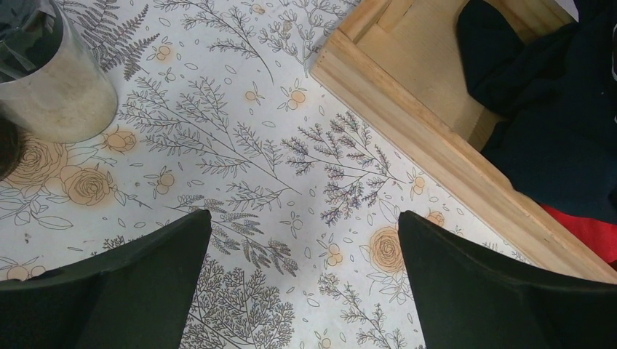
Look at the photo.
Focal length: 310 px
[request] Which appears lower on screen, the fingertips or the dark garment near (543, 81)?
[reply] The fingertips.
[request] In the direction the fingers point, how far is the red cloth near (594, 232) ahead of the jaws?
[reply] 75mm.
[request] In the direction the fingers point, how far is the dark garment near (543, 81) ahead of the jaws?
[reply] 159mm.
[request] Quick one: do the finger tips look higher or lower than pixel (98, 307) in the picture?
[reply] Higher.
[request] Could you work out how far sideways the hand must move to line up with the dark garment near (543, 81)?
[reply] Right 207mm.
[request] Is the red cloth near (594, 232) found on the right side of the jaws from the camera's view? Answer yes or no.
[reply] Yes.
